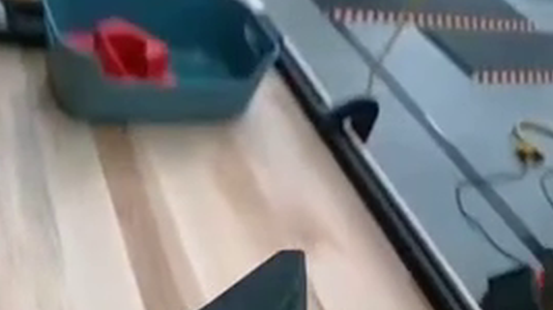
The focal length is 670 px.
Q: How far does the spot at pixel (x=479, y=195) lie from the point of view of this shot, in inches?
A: 95.4 in
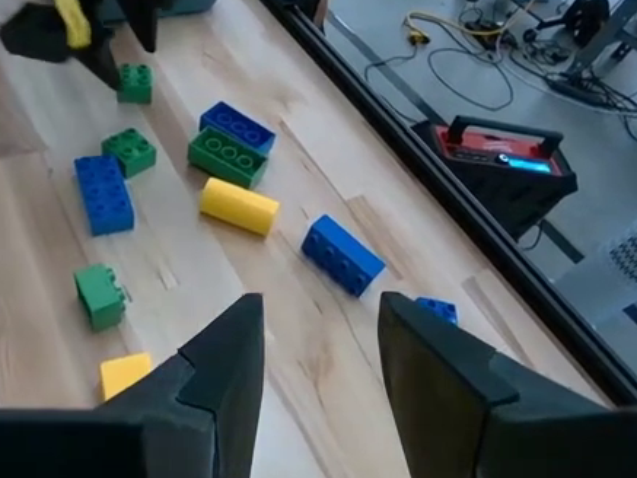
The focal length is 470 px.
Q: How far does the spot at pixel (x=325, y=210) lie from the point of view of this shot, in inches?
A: 17.1 in
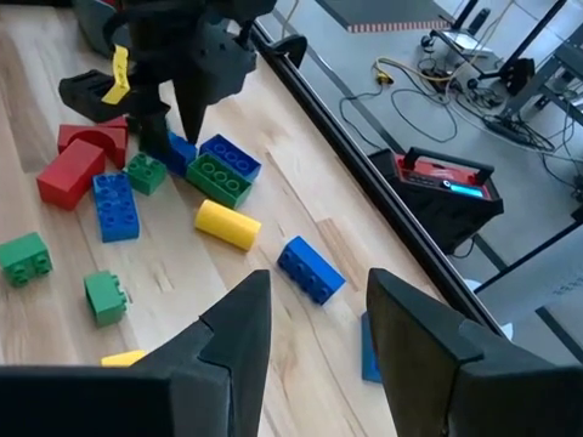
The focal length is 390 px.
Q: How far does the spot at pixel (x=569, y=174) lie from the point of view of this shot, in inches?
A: 110.6 in
